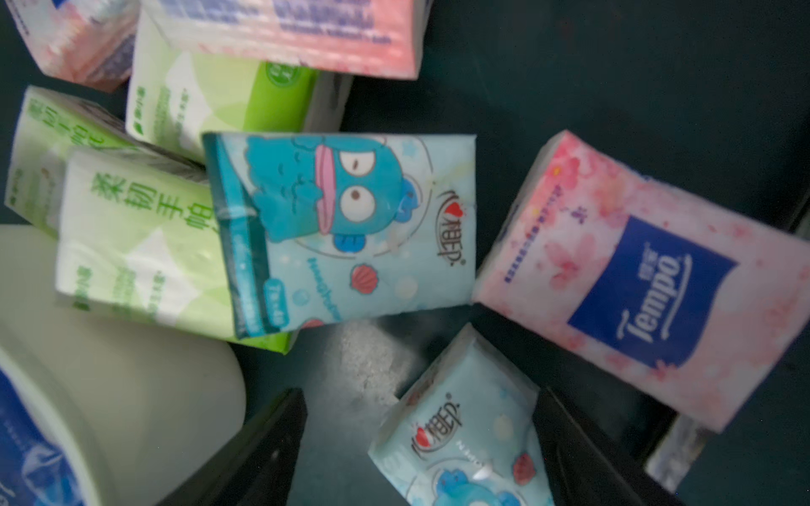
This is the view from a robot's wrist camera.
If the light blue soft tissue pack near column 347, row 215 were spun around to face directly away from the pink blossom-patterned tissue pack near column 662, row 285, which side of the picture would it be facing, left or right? Left
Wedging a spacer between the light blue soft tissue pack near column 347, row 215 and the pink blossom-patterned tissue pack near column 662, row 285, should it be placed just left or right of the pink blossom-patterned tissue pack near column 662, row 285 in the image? Left
